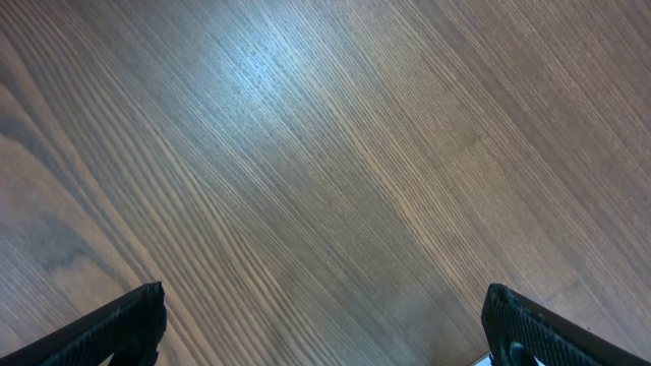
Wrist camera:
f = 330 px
Based on this photo, what's the distance between the surface at 464,40 and the surface at 290,256? Measure in centimeters. Just the number.

24.6

Estimate the real-world distance between the surface at 427,343 and the surface at 230,68. Measure in centimeters. Just the number.

30.0

The surface at 230,68 is how far from the camera? Measure in centimeters. Just the number.

28.1

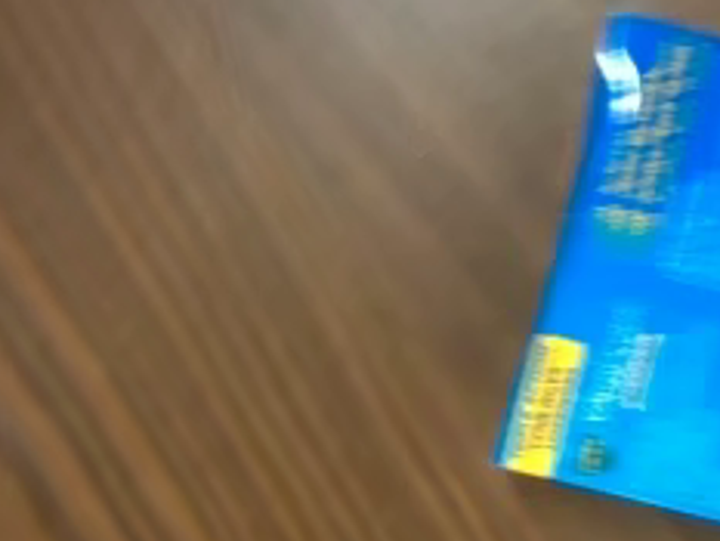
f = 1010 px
Based on this photo, what's the distance between the surface at 576,153 and the surface at 548,434? Measure in centimeters. Just the number.

7.5

Estimate the real-world distance between the surface at 635,462 and the surface at 236,51. Measure in centimeters. Just the number.

14.8

The surface at 35,23 is how far from the camera? Measure in centimeters. Just the number.

29.0

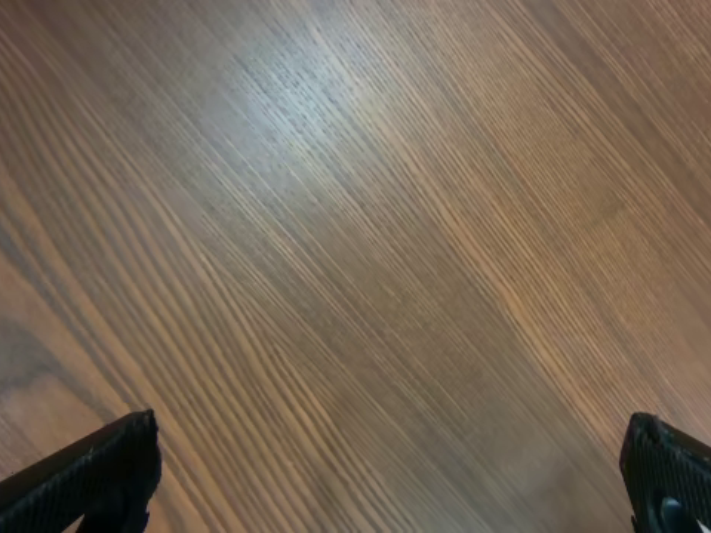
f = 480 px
Based on this photo, what's the distance between the surface at 502,473 and the surface at 341,213? Measure in centimeters. Just the number.

18.7

Estimate the real-world distance between the surface at 581,175 and the surface at 419,372. Measure in centimeters. Just the number.

15.5

The surface at 479,311 is how far from the camera? Measure in centimeters. Just the number.

28.7

